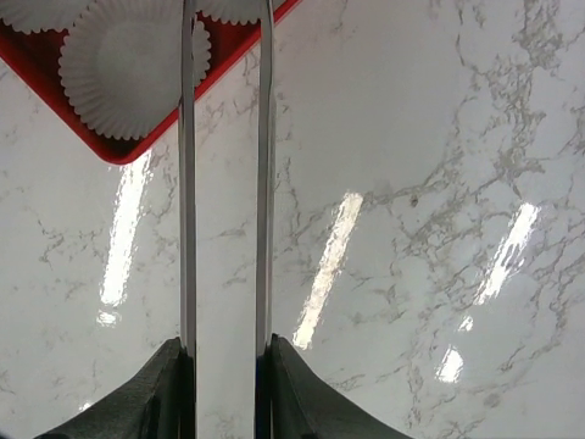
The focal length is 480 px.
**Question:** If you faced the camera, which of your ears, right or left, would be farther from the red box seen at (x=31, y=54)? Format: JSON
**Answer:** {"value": "left"}

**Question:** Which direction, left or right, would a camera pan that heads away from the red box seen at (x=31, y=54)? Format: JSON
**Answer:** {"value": "right"}

